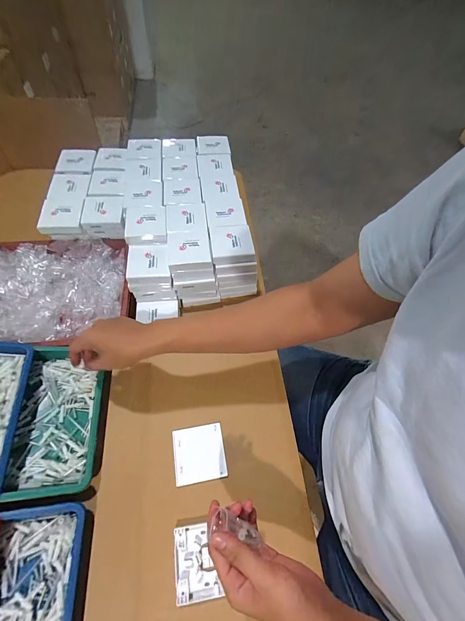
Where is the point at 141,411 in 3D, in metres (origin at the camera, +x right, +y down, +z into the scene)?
(-0.169, 0.188, 0.528)

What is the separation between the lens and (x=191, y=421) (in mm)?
518

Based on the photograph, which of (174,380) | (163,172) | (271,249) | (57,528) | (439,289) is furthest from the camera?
(271,249)

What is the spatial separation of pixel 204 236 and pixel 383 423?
0.452 metres

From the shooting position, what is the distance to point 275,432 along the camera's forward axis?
0.524 m

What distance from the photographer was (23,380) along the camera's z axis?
1.602 feet

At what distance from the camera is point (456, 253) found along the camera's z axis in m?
0.218

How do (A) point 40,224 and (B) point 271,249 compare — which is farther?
(B) point 271,249

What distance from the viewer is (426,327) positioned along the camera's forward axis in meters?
0.243

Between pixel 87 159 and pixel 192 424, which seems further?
pixel 87 159

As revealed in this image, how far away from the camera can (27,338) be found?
22.25 inches

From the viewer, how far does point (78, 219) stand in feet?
2.034

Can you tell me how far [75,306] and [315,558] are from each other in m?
0.630

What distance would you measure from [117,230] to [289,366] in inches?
19.13

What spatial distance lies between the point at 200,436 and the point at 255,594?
0.781ft

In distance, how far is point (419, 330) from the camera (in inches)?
9.84

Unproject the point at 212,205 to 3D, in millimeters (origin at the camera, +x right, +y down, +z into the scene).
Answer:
(-45, -235, 637)

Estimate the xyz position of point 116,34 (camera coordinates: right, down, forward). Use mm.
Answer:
(-778, -1846, 1901)

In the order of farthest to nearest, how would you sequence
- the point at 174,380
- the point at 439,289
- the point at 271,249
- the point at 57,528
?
1. the point at 271,249
2. the point at 174,380
3. the point at 57,528
4. the point at 439,289

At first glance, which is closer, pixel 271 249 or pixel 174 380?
pixel 174 380

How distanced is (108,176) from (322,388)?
0.684 meters

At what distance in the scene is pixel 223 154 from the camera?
731mm

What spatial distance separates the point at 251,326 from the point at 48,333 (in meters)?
0.425
